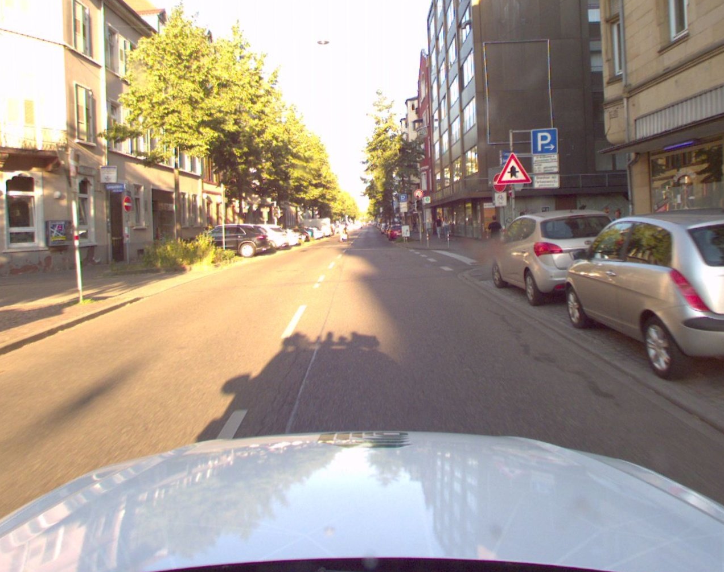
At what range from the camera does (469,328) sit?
7965mm

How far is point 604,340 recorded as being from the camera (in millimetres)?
6882

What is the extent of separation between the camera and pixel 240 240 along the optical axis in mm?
29198

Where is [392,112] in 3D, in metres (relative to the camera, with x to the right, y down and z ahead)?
(2.57, -14.32, 44.83)

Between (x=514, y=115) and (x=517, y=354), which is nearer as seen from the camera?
(x=517, y=354)

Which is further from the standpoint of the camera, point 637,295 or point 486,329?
point 486,329

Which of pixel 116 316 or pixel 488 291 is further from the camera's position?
pixel 488 291

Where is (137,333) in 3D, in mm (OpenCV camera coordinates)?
(-3305, 670, 8236)

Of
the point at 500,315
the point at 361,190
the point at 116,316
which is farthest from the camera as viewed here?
the point at 361,190

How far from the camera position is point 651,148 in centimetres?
1334

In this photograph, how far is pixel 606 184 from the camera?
112 ft

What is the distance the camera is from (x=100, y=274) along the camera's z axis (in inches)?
781

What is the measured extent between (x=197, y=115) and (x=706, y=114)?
57.7 ft

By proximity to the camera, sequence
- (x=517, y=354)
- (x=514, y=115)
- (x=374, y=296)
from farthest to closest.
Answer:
(x=514, y=115) > (x=374, y=296) > (x=517, y=354)

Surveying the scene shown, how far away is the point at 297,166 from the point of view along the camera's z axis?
48.5m

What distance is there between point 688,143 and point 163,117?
1834 centimetres

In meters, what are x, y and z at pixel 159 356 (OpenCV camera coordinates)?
(-2.40, 0.80, 6.64)

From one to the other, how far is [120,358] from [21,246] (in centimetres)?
1848

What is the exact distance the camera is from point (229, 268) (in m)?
21.1

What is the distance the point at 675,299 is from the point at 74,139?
2466 cm

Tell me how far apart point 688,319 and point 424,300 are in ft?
20.1

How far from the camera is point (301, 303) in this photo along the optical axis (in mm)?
10677

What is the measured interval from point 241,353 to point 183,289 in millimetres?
7714
